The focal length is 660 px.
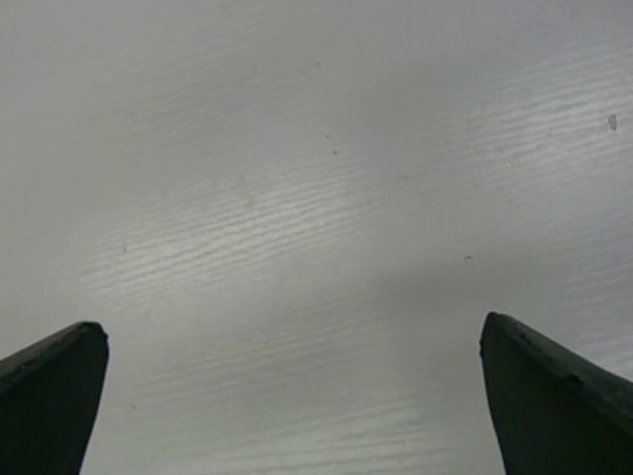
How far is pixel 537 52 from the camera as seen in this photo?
0.885ft

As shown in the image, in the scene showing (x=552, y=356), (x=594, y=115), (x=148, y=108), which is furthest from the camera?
(x=148, y=108)

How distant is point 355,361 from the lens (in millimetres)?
296

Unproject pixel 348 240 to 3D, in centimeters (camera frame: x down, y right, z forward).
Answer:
(0.2, 1.4, 29.4)

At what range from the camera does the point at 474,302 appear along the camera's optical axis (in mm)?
280

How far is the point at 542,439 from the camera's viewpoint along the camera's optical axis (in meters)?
0.110

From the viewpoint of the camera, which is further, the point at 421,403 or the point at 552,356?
the point at 421,403

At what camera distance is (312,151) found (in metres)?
0.297

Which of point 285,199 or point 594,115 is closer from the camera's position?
point 594,115

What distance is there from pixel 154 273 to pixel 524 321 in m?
0.174

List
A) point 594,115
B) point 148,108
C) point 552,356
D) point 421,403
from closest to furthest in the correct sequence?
point 552,356 → point 594,115 → point 421,403 → point 148,108

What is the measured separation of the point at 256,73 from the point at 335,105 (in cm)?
4.1

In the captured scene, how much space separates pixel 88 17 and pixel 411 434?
0.253m

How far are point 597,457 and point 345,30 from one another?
23.7cm

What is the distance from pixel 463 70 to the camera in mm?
278

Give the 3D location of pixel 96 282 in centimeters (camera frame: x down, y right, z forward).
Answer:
(2.3, -11.1, 33.0)

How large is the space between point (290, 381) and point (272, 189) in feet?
0.294

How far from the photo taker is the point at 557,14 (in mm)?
267

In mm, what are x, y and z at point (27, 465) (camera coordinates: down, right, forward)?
(38, -48, 107)

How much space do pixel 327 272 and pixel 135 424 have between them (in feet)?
0.419

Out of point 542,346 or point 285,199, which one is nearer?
point 542,346

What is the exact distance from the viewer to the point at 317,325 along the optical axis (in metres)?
0.300

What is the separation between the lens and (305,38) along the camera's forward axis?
0.295 metres
